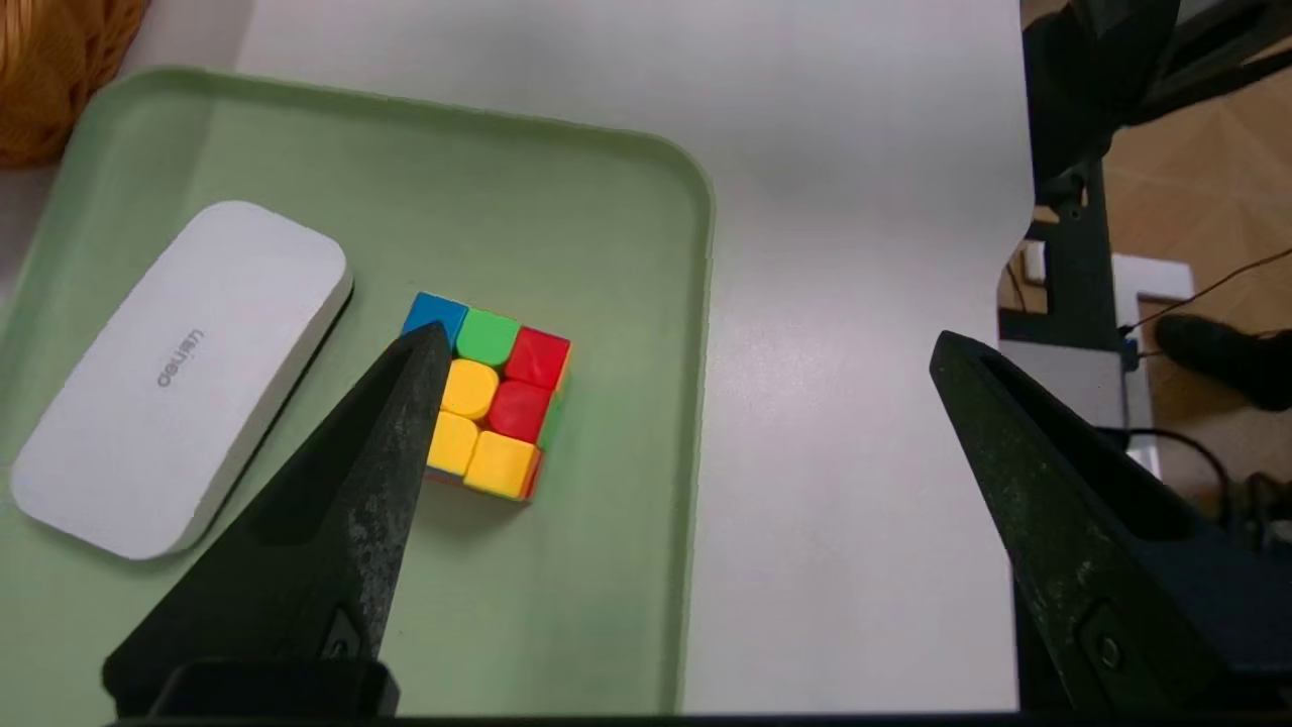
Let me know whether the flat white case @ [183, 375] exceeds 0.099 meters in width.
no
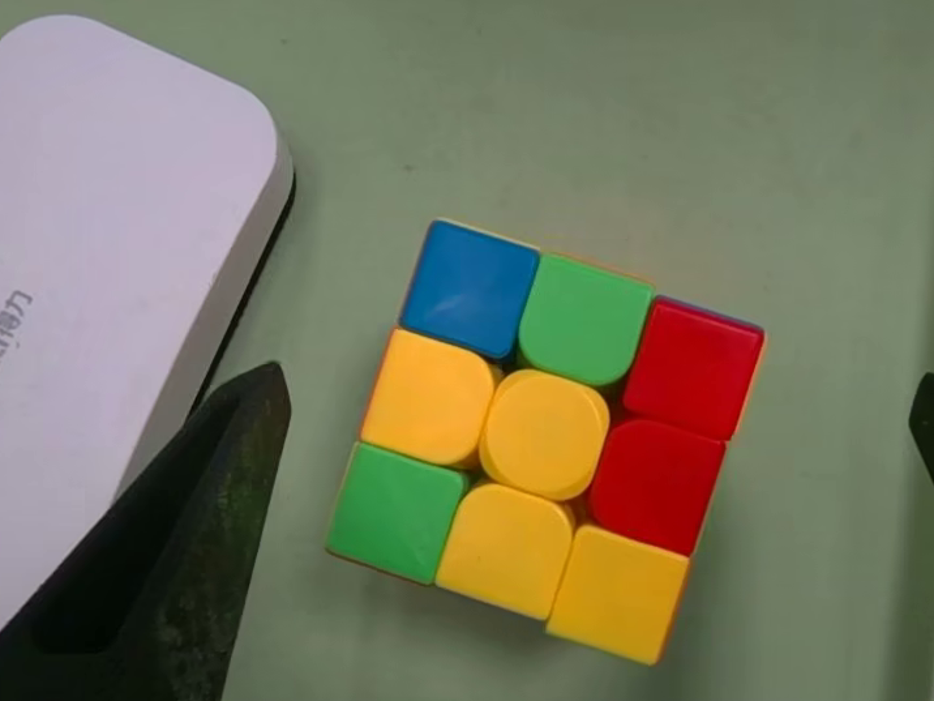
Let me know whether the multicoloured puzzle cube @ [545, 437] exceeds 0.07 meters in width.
no
